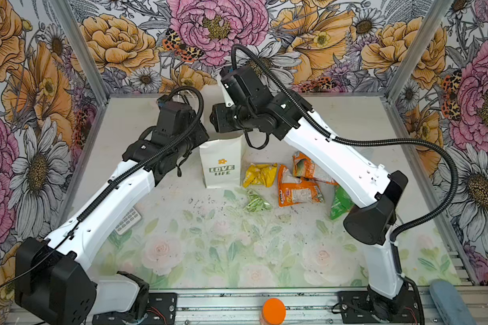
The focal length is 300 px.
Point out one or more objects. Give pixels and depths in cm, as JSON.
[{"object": "white calculator", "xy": [133, 216], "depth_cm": 89.6}, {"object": "yellow snack packet", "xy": [265, 174], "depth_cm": 90.7}, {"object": "small green candy wrapper", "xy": [255, 204], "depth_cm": 89.6}]
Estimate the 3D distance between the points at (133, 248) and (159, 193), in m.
0.175
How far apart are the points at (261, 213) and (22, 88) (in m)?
0.747
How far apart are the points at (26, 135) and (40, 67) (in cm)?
20.3
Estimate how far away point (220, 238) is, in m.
0.873
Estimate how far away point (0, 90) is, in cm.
73.0
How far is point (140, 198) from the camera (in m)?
0.534
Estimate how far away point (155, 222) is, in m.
0.906
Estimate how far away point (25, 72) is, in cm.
81.0
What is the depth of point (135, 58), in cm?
114.5
